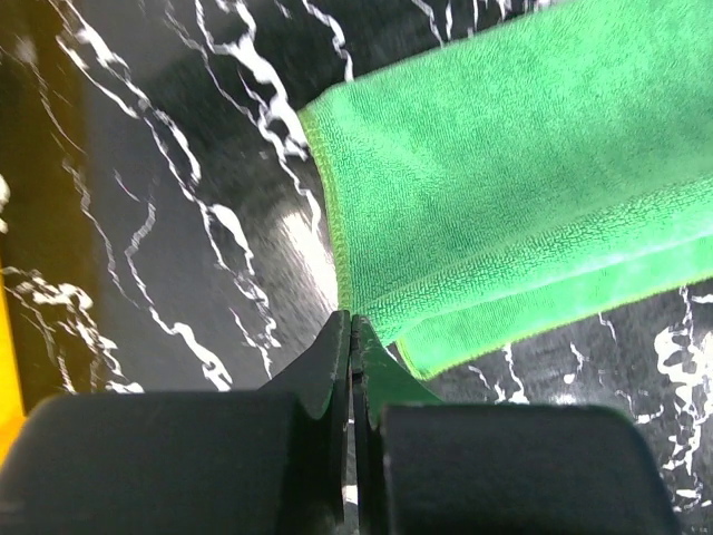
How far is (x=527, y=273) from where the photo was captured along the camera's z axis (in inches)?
5.77

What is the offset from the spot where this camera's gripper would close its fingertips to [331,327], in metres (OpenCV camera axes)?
(-0.006, -0.003, -0.021)

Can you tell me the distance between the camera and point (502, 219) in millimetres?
183

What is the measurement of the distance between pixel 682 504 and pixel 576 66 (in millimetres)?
287

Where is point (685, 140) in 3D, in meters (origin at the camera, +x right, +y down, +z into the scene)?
(0.144, -0.057, 0.189)

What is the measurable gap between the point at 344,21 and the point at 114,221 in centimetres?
15.2

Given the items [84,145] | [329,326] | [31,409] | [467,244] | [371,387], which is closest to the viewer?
[371,387]

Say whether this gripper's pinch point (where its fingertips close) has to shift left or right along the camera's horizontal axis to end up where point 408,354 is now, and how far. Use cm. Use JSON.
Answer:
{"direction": "right", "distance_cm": 2.8}

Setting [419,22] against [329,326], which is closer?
[329,326]

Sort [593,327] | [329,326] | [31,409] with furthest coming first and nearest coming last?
[31,409]
[593,327]
[329,326]

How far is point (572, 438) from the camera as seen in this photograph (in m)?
0.032

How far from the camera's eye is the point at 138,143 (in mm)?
212

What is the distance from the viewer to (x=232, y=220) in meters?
0.224

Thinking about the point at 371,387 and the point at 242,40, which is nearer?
the point at 371,387

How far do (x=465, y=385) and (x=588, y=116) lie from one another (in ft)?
0.509

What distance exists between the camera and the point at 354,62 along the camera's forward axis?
0.199 meters

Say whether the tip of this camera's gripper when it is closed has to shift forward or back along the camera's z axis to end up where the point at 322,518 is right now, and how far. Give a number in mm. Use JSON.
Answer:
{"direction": "back", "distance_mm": 81}

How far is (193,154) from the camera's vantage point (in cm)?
21.4

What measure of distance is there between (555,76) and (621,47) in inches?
1.18

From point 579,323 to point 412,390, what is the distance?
0.195 meters

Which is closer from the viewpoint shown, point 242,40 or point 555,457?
point 555,457

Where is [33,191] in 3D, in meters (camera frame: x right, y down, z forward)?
(-0.166, -0.041, 0.221)

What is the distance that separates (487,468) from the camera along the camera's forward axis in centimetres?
3.1

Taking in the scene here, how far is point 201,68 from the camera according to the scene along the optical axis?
0.659 ft

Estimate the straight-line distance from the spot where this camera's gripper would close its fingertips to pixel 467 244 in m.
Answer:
0.062

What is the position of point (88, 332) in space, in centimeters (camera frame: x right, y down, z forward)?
(-15.5, 3.5, 24.7)
